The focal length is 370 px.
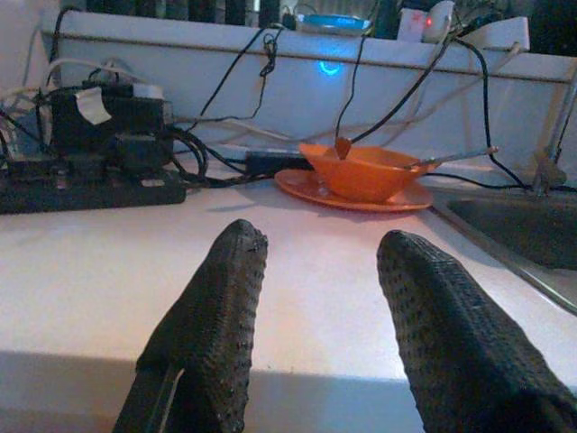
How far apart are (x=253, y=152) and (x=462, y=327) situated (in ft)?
1.932

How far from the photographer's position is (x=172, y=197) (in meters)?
0.421

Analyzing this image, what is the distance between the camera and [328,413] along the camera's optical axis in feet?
0.609

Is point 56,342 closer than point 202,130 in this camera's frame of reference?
Yes

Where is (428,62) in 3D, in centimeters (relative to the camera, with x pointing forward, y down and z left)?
(59.7, -26.0, -23.4)

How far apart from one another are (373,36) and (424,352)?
0.701 meters

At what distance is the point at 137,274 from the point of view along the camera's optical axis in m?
0.266

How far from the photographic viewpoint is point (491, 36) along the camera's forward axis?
0.579 meters

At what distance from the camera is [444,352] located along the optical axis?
64 millimetres

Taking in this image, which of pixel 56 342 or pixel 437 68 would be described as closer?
pixel 56 342

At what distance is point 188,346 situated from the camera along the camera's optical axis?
2.38 inches

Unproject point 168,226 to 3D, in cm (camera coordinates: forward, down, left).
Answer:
(35.8, 0.8, 12.0)

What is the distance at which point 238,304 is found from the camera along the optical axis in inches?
2.82

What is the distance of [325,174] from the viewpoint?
0.479 meters

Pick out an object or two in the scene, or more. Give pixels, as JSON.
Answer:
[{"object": "spoon", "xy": [450, 158]}]

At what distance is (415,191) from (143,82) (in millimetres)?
495

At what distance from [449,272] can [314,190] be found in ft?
1.442

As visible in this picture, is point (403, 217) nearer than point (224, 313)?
No
